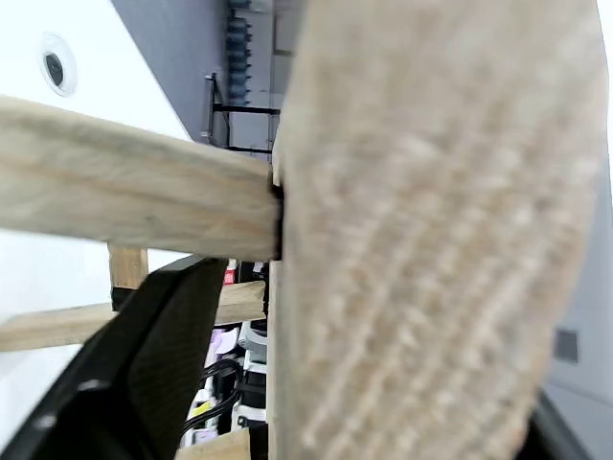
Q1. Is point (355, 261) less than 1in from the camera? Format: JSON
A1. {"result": false}

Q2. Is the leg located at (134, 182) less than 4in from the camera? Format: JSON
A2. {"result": true}

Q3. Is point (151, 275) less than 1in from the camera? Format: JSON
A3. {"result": false}

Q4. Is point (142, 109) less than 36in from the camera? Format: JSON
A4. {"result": true}

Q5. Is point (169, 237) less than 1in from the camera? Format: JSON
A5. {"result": false}

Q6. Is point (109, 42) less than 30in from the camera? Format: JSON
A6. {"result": true}

